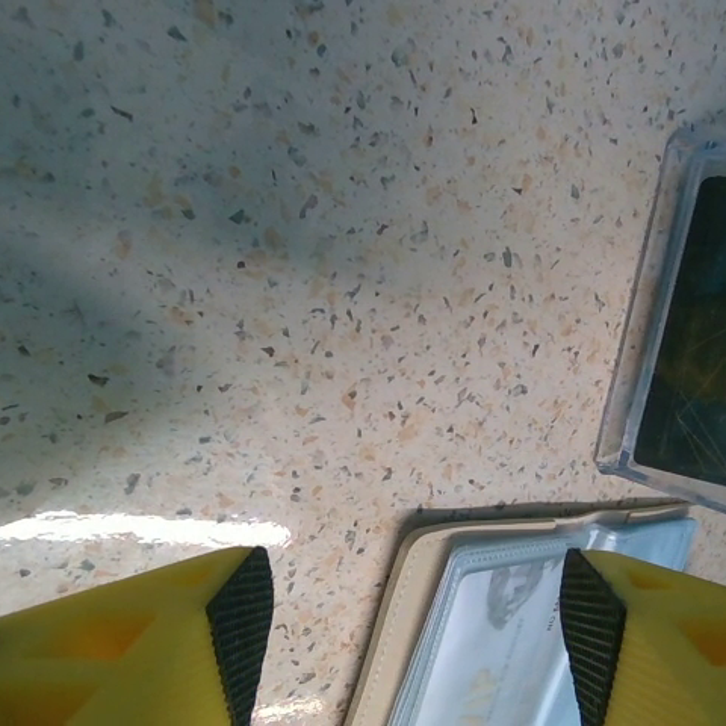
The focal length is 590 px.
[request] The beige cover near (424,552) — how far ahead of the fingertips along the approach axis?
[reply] Along the tool axis, the beige cover near (424,552) sits beyond the tool tip by 48 millimetres.
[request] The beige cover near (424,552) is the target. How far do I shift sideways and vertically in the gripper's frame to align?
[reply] The sideways and vertical offset from the gripper's axis to the beige cover near (424,552) is 2 millimetres to the right and 42 millimetres down.
